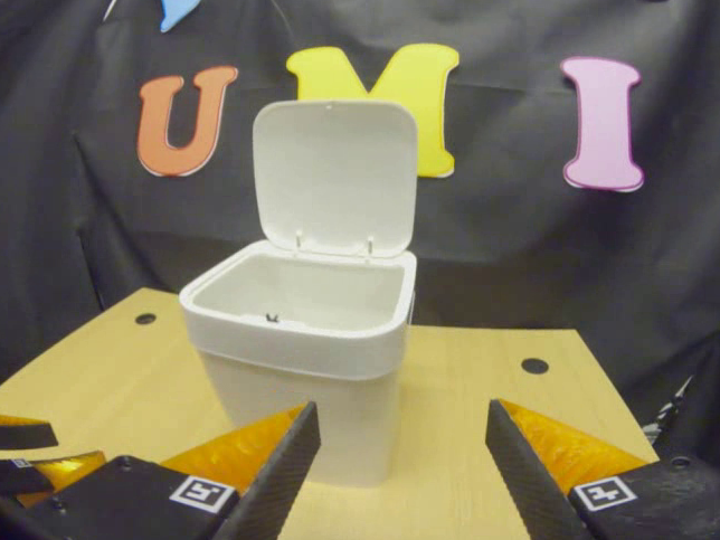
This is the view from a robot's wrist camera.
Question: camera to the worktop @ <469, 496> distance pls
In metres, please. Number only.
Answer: 0.336

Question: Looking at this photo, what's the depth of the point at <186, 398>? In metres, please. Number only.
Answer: 0.494

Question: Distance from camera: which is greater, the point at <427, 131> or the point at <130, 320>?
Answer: point at <130, 320>

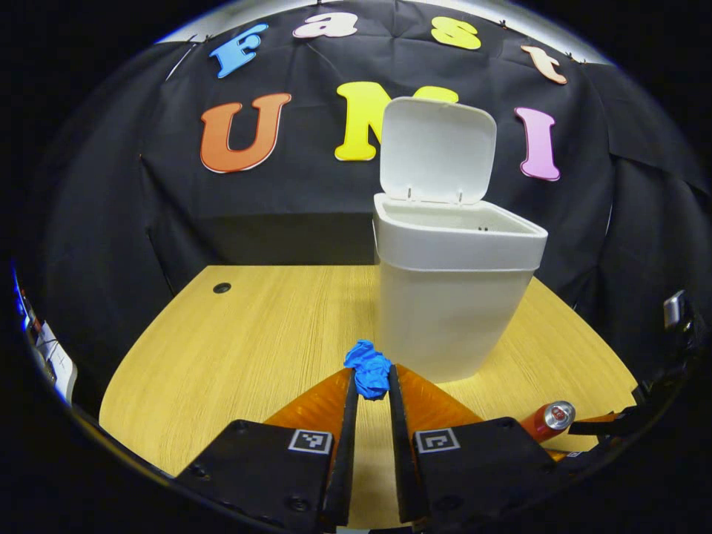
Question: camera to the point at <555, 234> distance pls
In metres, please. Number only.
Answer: 0.575

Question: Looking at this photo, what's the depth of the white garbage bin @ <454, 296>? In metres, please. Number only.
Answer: 0.224

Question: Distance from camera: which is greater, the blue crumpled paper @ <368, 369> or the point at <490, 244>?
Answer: point at <490, 244>

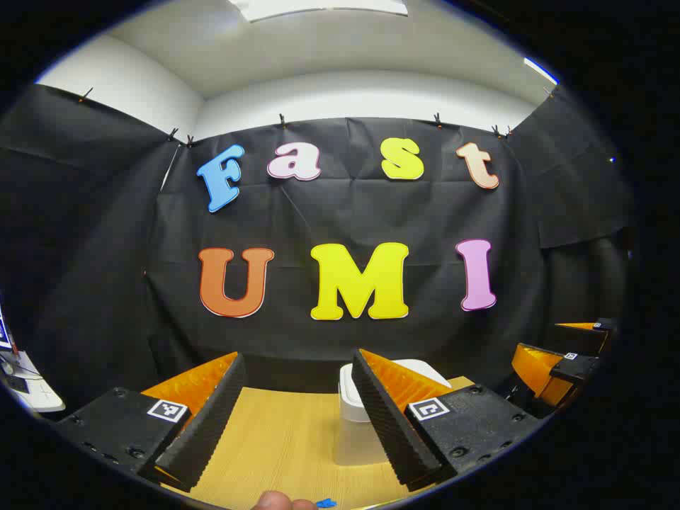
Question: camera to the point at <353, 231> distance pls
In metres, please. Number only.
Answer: 0.707

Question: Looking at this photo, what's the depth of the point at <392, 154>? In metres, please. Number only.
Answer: 0.757

